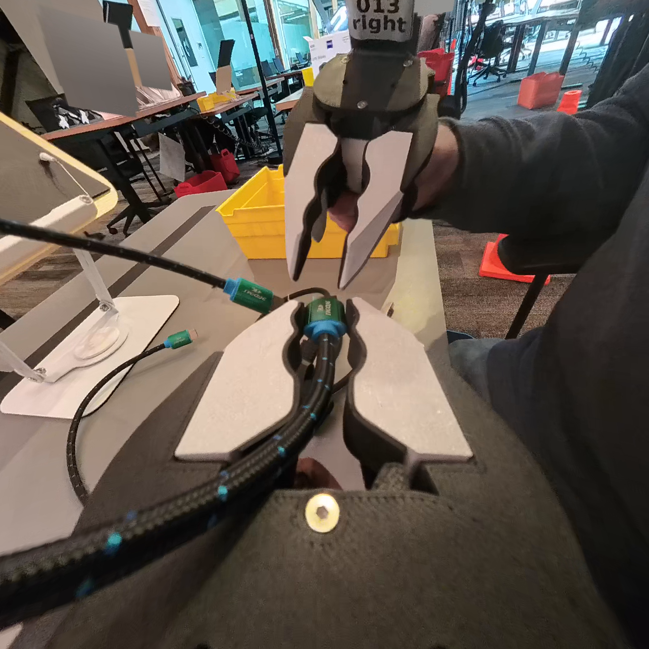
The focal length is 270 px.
The distance from the camera to the spot at pixel 187,96 is 242.3 cm.
The depth of the spot at pixel 222,170 is 326.7 cm.
Of the pair the spot at pixel 106,365 and the spot at pixel 644,581, the one farther out is the spot at pixel 106,365.
The distance between the lens and the spot at pixel 428,357 is 9.0 cm.
The spot at pixel 567,297 lies at roughly 23.0 cm from the camera.
In this image, the depth of the spot at pixel 554,244 is roughly 29.4 cm.
Taking depth into account, the spot at pixel 187,96 and the spot at pixel 428,357 are 334.5 cm apart.
